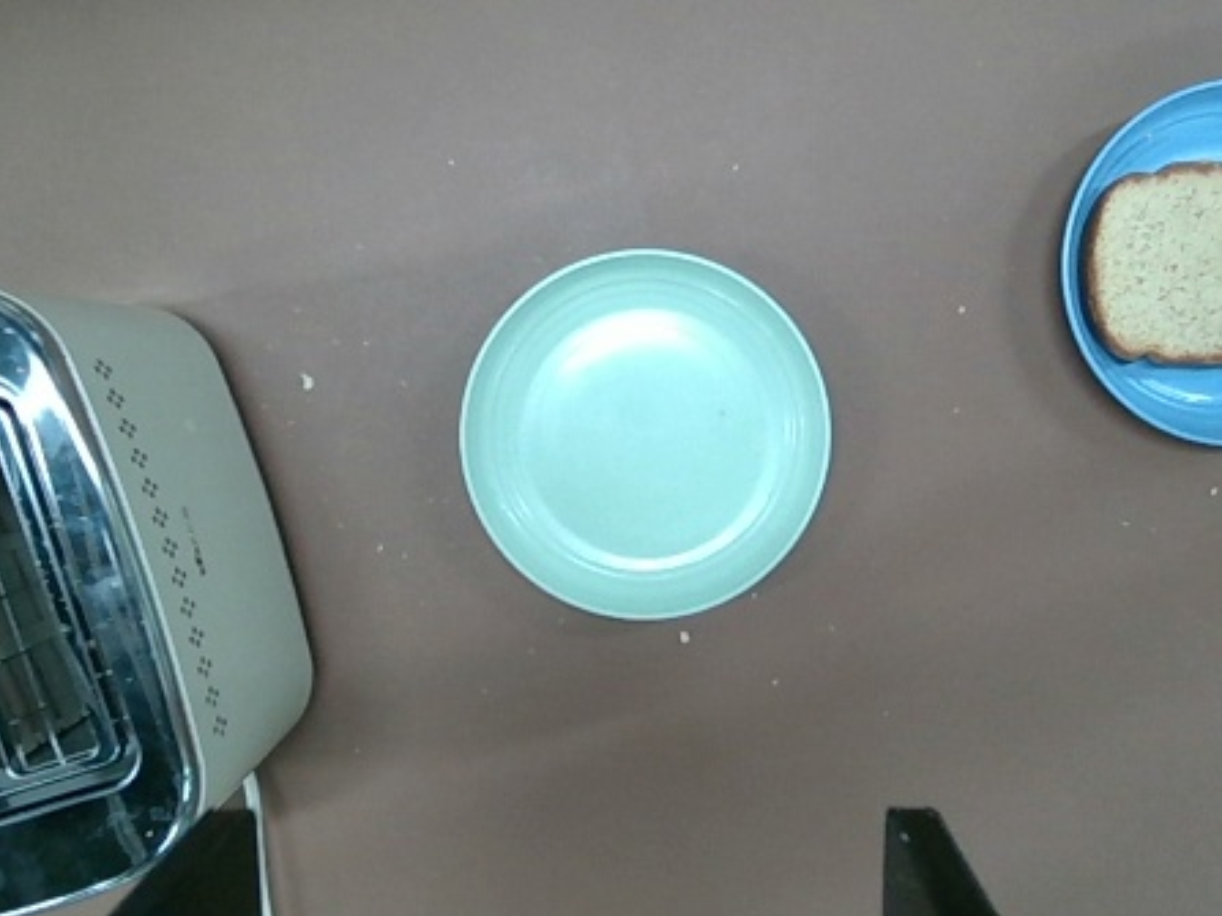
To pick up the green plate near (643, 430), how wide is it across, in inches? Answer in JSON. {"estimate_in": 7.8}
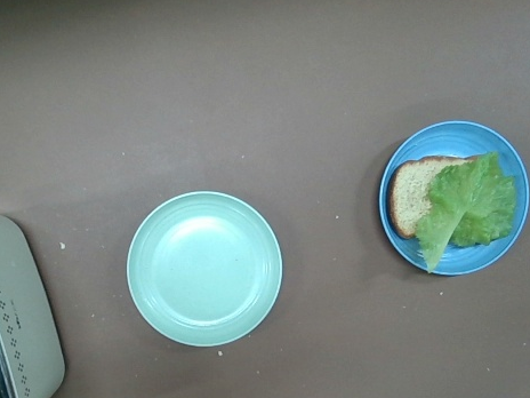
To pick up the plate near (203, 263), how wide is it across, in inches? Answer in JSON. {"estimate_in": 7.8}
